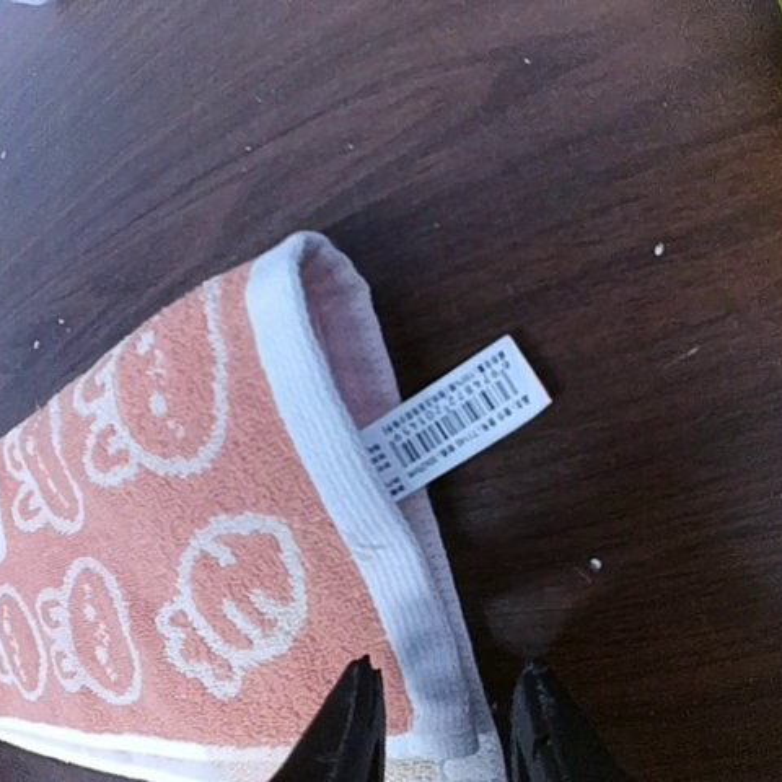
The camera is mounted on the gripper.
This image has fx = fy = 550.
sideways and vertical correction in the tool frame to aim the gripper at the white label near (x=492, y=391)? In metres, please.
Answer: 0.008 meters to the right, then 0.045 meters up
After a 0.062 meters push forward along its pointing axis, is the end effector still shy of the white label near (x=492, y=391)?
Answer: Nope
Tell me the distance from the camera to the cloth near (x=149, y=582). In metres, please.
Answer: 0.128 meters
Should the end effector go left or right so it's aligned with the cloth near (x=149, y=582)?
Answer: Left
